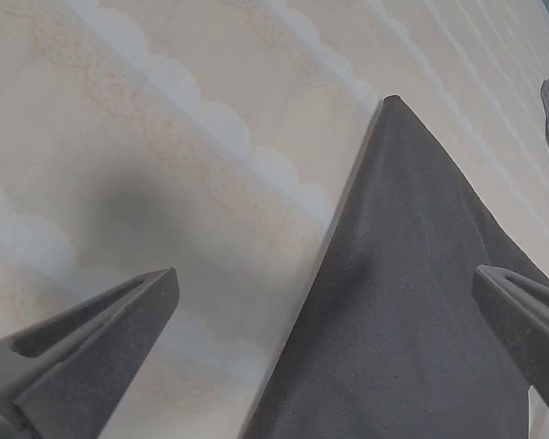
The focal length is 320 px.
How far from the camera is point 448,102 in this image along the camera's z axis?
0.759ft

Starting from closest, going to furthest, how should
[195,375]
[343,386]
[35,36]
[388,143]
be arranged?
[35,36] < [195,375] < [343,386] < [388,143]

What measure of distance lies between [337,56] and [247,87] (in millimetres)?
66

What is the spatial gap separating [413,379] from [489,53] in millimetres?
361

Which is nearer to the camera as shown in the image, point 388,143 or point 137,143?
point 137,143

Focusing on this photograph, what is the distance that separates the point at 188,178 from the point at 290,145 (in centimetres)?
5.2

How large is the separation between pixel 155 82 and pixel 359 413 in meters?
0.17

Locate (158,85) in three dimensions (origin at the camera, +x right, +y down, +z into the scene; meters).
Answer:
(-0.047, -0.050, 0.118)

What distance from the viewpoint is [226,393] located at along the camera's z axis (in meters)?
0.13

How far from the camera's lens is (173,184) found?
12.3 cm

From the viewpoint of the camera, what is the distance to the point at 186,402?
123mm

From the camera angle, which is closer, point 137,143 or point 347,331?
point 137,143

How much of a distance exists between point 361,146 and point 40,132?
0.15m

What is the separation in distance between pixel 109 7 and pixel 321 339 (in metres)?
0.17

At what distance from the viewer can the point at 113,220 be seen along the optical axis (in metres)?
0.11

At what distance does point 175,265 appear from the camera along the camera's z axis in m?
0.12

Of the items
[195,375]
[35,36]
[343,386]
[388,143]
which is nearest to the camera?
[35,36]

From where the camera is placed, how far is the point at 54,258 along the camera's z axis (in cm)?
10.1

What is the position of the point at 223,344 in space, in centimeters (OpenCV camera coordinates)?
(-2.1, 5.0, 13.2)

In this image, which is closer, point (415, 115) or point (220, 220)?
point (220, 220)

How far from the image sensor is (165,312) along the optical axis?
3.94 inches

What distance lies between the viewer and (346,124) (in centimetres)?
16.9

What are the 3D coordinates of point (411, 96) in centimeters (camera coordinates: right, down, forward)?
(9.7, -8.4, 20.3)
